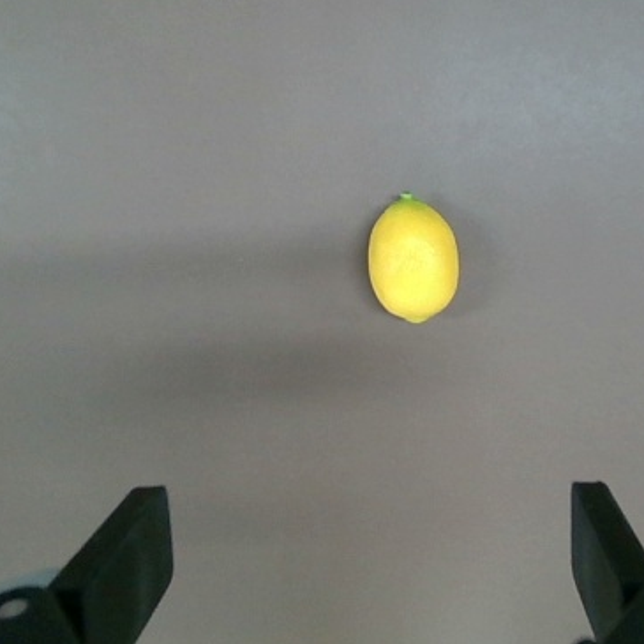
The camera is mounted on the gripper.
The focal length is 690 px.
(1) Robot, how far forward along the tool axis is the lemon from your fingertips? No need to be exact.
Solution: 32cm
(2) Looking at this frame, should the TCP go left to align with the lemon? Return a boolean.
Solution: false
